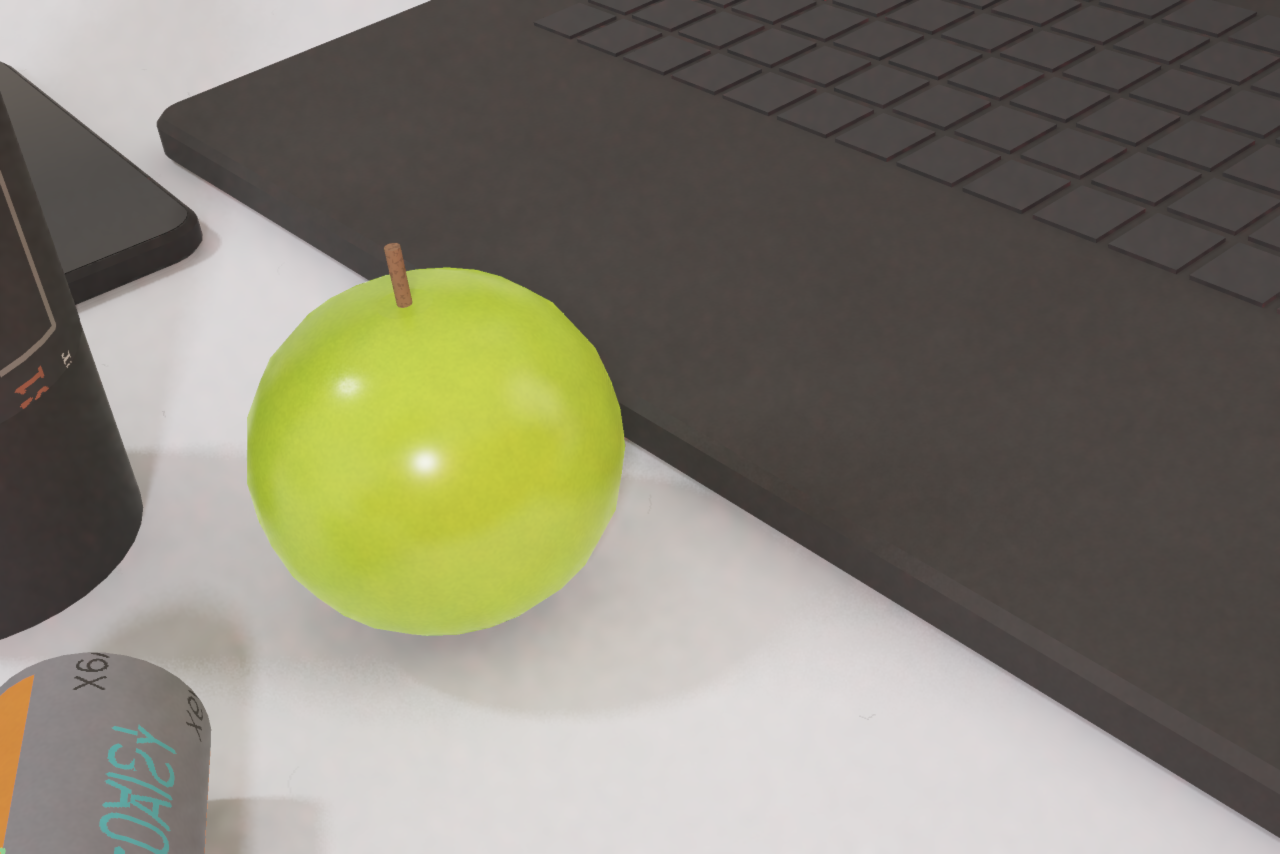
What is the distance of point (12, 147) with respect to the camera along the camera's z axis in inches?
11.26

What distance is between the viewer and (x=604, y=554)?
30.7cm

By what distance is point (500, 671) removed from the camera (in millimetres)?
285

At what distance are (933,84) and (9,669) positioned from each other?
247mm

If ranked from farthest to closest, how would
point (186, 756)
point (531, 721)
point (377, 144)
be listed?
1. point (377, 144)
2. point (531, 721)
3. point (186, 756)

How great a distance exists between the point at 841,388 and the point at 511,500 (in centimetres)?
8.2

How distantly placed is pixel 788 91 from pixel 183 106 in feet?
0.521

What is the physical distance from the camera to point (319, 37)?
0.516m

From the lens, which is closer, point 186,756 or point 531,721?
point 186,756

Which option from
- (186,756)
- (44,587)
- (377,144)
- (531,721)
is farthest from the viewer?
(377,144)

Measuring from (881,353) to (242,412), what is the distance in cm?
13.0

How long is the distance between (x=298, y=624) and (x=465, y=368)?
66 mm

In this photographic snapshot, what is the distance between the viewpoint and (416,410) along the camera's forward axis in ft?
0.849

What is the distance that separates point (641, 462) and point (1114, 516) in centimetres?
8.9

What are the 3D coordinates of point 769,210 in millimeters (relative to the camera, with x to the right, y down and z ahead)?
(28, -47, 376)

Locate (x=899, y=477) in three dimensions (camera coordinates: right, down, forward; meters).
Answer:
(0.044, 0.009, 0.296)

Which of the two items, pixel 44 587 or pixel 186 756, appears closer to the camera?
pixel 186 756

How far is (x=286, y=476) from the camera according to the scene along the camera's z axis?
0.265m

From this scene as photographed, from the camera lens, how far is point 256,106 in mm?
451

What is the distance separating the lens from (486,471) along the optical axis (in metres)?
0.260

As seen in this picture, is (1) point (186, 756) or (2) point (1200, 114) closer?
(1) point (186, 756)

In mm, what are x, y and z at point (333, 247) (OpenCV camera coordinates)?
(-70, -41, 398)

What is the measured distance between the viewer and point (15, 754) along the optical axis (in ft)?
0.772
